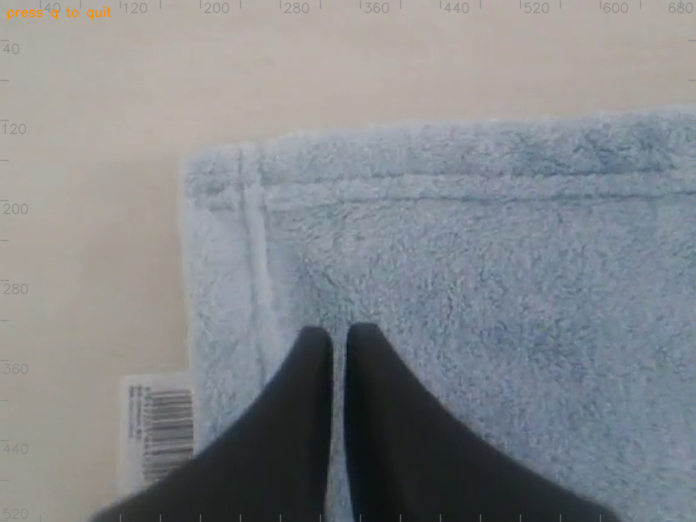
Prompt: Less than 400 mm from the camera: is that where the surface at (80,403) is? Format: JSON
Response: {"result": true}

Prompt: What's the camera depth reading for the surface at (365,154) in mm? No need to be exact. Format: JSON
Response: {"result_mm": 166}

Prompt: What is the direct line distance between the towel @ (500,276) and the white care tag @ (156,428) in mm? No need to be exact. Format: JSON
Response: {"result_mm": 101}

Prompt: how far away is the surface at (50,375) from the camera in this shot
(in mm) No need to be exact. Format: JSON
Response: {"result_mm": 169}

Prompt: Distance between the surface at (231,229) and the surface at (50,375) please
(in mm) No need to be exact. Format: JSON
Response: {"result_mm": 65}

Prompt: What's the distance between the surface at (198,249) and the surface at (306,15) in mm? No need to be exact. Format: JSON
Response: {"result_mm": 78}

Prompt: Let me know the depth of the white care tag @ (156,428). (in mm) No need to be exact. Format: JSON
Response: {"result_mm": 164}

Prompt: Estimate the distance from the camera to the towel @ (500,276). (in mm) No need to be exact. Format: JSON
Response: {"result_mm": 164}

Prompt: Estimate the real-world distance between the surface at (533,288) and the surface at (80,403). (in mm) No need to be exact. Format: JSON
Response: {"result_mm": 127}

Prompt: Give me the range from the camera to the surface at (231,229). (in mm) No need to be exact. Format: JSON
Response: {"result_mm": 165}

